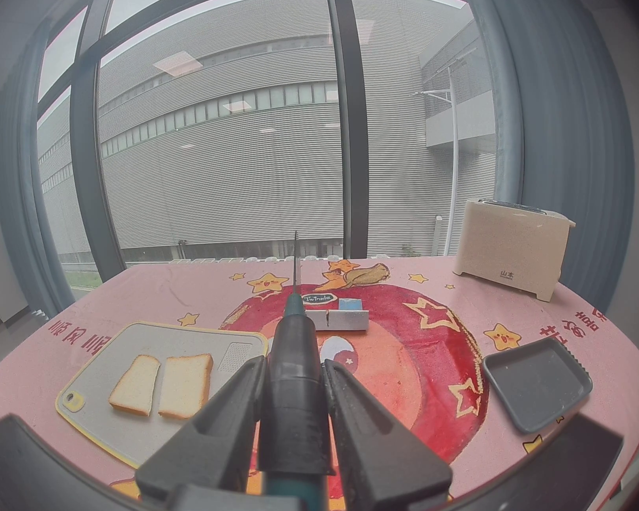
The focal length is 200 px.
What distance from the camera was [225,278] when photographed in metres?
0.42

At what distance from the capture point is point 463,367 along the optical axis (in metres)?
0.20

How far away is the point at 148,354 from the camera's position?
202 mm

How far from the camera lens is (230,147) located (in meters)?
0.85

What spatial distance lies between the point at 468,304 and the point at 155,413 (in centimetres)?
45.7

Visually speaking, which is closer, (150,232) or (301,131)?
(301,131)

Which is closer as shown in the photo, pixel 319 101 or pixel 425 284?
pixel 425 284

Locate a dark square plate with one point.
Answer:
(537, 384)

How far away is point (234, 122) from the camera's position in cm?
80.5

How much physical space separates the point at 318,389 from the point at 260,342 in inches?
8.04

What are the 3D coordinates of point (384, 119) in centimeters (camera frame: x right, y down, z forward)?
(29.4, -58.3, 77.8)

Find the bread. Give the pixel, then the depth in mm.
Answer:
(184,385), 163 mm

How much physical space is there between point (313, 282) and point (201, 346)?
23.6cm

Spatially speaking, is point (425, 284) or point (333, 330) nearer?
point (333, 330)

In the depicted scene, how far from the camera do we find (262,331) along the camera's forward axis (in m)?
0.27

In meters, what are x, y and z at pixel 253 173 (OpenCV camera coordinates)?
(-0.306, -0.388, 0.894)

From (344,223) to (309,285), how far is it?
1.785 ft

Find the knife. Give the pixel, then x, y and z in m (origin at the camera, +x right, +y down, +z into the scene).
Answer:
(294, 332), at (-0.010, 0.034, 0.086)

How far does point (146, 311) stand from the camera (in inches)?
11.63

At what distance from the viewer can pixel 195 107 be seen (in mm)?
757
